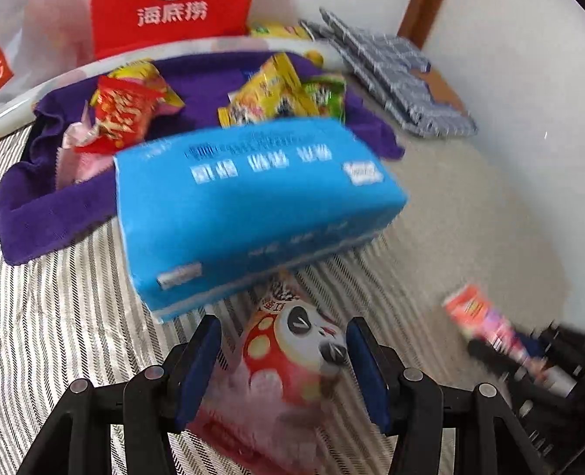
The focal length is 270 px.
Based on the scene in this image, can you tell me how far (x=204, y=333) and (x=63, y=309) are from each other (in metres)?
0.112

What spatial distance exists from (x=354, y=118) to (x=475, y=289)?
20.0 cm

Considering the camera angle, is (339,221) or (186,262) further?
(339,221)

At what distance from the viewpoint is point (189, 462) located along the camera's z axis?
92mm

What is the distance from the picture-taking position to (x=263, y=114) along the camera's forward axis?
0.189 m

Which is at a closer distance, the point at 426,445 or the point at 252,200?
the point at 426,445

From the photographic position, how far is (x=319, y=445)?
0.367 ft

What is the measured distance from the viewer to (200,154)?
125mm

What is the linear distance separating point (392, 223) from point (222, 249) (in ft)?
0.529

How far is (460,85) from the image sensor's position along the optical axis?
47.9cm

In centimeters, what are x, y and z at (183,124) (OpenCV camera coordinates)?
(-10.2, -10.9, 22.5)

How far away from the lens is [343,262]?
182 mm

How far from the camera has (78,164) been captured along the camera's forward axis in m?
0.135

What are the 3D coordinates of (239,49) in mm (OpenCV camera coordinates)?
(-68, -253, 290)

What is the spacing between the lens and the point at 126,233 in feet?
0.315

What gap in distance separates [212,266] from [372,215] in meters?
0.090

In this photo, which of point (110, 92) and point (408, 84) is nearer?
point (110, 92)

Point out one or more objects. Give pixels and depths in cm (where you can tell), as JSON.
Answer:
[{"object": "purple towel", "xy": [44, 214]}, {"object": "red paper bag", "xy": [175, 1]}, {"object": "pink panda snack bag", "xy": [292, 357]}, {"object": "blue tissue pack", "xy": [253, 205], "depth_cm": 11.6}]
